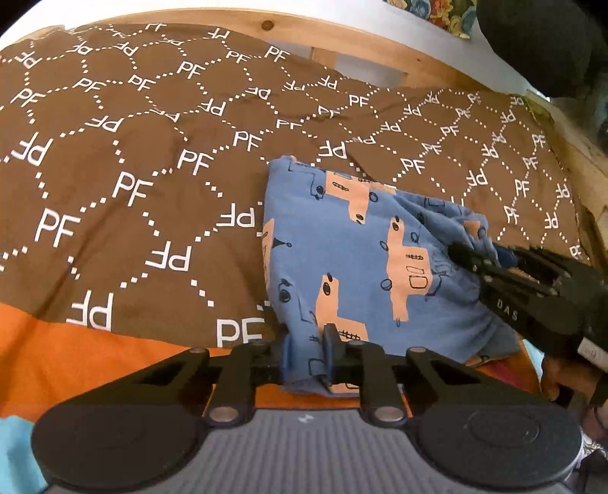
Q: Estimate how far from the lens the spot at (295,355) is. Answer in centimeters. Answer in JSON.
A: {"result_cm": 13.3}
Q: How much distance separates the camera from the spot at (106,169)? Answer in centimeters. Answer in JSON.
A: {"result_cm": 17.6}
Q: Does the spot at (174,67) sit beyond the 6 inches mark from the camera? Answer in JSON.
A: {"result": true}
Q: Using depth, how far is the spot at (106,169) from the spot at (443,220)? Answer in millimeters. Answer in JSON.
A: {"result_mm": 291}
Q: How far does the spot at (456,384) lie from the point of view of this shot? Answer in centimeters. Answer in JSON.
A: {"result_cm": 7.3}
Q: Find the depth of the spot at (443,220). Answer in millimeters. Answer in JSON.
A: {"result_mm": 229}
